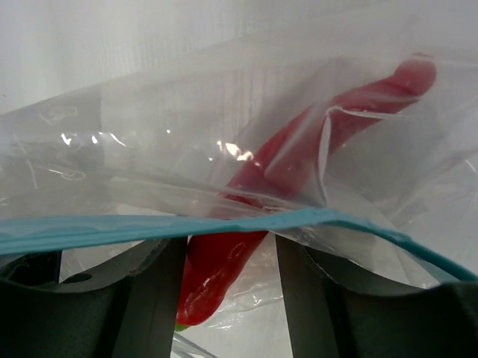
Could you tell me how far to the left or right the red chili pepper at [299, 149] is from the fingers? -> Right: 28 mm.
State the lateral offset of the zip-top bag at [150, 127] with respect to the gripper tips. -> Left: 46 mm.
How far from the camera would you say the red chili pepper at [299, 149] is? -> Roughly 121 mm.
In the approach direction, what's the distance between the fingertips and the zip-top bag at [150, 127]? -> Roughly 49 mm.
